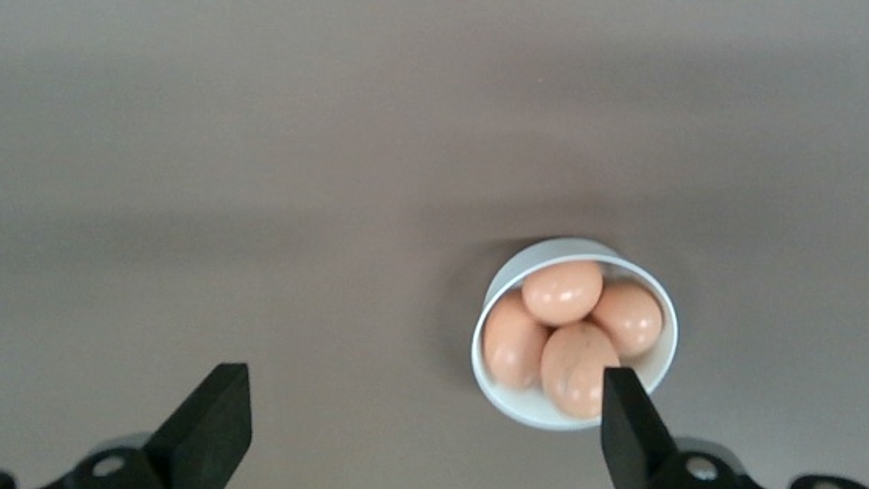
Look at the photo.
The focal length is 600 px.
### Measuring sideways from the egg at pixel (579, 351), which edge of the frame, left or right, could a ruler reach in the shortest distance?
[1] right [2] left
[1]

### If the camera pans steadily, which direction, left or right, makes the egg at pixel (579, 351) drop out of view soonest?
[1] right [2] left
[2]

